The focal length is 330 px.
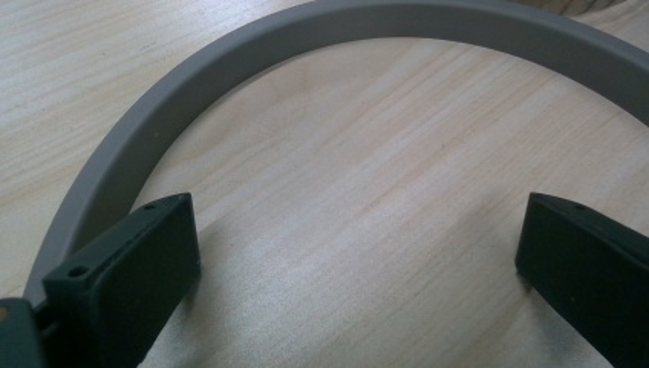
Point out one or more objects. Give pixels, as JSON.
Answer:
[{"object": "ring", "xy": [368, 19]}]

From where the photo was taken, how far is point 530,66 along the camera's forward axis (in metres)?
0.134

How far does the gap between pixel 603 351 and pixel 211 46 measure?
0.137 m

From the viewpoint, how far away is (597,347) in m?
0.067

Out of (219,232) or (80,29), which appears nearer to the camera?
(219,232)

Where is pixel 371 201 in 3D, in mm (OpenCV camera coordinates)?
(15, 6, 107)

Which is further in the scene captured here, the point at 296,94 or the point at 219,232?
the point at 296,94

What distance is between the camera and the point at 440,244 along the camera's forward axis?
0.100m

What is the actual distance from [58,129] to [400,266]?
5.02 inches

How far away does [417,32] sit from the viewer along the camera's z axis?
140 millimetres

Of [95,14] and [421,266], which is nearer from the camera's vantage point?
[421,266]

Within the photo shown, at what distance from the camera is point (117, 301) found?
0.057 m

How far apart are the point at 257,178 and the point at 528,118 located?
101 millimetres

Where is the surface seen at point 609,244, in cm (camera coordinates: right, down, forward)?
(5.4, 1.1, 6.3)

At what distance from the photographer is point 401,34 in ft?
0.460

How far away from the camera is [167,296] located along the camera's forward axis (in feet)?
0.236

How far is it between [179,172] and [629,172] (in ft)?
0.499

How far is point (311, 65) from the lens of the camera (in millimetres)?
133
